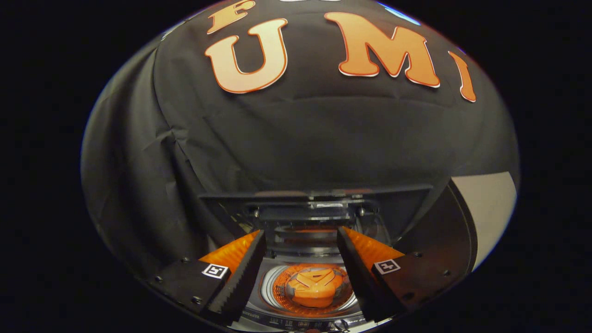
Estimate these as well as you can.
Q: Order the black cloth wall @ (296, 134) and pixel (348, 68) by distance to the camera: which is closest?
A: pixel (348, 68)
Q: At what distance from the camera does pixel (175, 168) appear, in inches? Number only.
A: 17.9
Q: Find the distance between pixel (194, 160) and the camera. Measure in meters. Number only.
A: 0.503
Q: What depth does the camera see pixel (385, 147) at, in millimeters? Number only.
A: 427
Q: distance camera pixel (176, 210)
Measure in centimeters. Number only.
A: 45.3
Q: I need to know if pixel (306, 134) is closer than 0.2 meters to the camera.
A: Nope.
